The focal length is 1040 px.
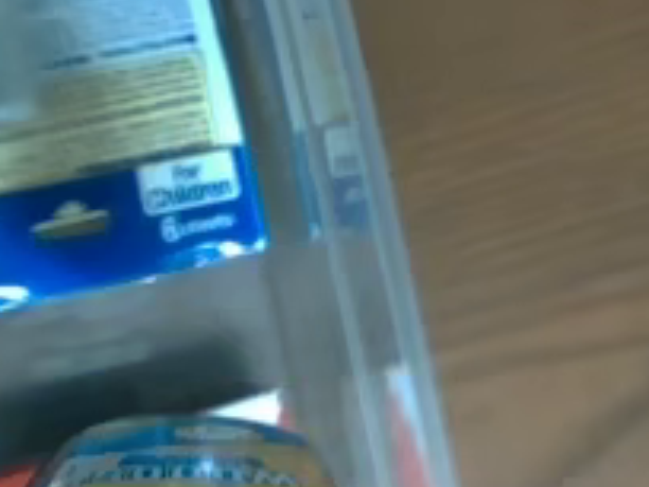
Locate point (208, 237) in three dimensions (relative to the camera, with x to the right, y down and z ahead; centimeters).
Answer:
(-3.2, -0.2, 27.4)

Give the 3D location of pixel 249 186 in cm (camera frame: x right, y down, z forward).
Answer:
(-2.1, -1.5, 27.8)

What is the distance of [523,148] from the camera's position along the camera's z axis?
0.333m

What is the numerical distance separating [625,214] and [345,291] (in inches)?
3.65

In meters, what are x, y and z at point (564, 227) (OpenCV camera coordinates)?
(0.072, -0.005, 0.334)

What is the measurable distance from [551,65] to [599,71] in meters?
0.016

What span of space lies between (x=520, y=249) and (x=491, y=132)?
37mm

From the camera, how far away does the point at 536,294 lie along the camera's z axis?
331 millimetres

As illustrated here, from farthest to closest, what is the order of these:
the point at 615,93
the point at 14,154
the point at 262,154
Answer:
1. the point at 615,93
2. the point at 262,154
3. the point at 14,154

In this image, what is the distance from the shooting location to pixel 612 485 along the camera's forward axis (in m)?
0.334

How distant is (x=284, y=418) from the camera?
0.309 metres

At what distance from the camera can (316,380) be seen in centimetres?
31.2

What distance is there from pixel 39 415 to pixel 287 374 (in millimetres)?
74

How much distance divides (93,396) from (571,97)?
0.571 feet

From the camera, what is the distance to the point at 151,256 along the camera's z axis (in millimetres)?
270

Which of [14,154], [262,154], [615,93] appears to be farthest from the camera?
[615,93]

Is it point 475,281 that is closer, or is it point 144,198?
point 144,198

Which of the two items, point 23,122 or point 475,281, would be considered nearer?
point 23,122

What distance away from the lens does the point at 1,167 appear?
262 mm

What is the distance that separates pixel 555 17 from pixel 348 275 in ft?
0.345

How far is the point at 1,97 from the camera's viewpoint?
0.237 m

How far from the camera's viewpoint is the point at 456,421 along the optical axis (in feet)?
1.058

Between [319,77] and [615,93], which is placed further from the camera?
[615,93]
